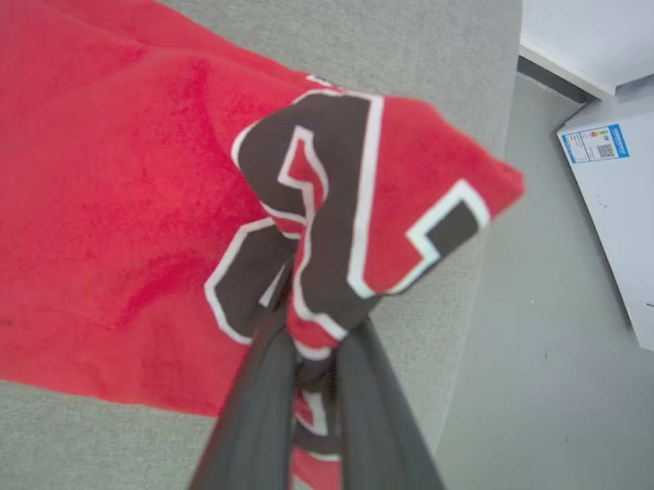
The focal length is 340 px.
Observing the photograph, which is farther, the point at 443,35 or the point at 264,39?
the point at 443,35

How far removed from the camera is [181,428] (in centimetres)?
17.4

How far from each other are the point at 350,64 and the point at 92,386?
0.218 m

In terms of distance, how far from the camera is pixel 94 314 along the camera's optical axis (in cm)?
15.0

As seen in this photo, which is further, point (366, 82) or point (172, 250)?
point (366, 82)

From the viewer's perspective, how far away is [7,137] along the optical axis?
13.4 centimetres

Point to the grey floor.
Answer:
(524, 340)

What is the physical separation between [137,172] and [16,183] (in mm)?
51

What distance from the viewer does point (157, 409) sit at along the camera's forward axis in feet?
0.550

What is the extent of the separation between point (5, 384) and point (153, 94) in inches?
6.04

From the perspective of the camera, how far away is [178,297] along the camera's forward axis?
15.9 cm

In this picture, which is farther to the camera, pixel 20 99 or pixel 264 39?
pixel 264 39

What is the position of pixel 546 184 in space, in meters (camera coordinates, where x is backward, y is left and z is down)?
(-0.699, -0.453, -0.125)

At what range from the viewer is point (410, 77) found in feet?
0.674

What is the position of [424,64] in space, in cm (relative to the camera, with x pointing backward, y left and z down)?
(-20.9, -6.1, -11.3)

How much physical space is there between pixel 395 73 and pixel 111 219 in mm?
177

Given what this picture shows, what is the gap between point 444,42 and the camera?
8.47 inches

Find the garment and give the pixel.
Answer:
(48, 205)

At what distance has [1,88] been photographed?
0.433 feet
